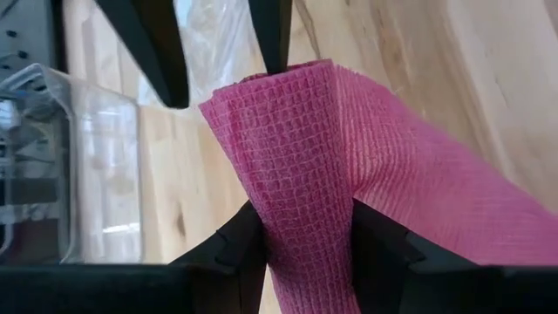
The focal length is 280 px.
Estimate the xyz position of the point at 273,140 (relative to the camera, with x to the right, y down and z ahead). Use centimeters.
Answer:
(-0.2, -0.6, 8.5)

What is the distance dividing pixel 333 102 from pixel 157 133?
322 mm

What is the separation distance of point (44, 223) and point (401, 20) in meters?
0.524

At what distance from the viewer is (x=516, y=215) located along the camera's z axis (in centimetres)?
18.6

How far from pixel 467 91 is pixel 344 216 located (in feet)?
0.560

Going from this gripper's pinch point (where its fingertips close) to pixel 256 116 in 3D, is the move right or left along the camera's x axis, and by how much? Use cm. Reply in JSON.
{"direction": "left", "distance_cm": 1.7}

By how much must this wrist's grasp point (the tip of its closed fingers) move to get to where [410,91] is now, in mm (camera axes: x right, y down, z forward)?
(90, -73, 110)

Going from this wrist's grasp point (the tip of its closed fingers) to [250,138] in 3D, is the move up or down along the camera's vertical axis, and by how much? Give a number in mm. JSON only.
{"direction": "up", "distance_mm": 26}

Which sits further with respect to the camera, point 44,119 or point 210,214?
point 44,119

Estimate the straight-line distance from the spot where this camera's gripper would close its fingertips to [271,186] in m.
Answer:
0.027

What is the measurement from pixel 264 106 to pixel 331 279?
61 mm

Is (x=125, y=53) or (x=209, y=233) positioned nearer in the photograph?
(x=209, y=233)

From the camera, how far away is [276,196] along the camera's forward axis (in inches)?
3.51

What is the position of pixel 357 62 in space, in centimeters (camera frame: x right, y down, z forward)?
(6.4, -8.3, 24.0)

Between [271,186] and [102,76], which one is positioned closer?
[271,186]

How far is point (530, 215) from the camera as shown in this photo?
0.184m

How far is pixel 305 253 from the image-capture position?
0.092m

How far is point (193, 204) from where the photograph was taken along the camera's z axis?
1.076 ft

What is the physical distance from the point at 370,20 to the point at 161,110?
0.262m

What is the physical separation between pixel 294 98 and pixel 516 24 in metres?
0.200

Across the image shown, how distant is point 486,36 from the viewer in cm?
19.6

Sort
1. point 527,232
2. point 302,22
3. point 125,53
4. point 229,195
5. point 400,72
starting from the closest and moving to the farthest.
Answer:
1. point 527,232
2. point 400,72
3. point 302,22
4. point 229,195
5. point 125,53

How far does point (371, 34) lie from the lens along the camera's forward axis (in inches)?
9.23

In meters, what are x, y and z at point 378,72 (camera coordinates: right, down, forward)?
(0.080, -0.071, 0.231)

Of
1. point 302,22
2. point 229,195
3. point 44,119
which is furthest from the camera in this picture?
point 44,119

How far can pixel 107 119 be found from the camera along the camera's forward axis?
40.8 centimetres

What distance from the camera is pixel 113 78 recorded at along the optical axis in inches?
16.05
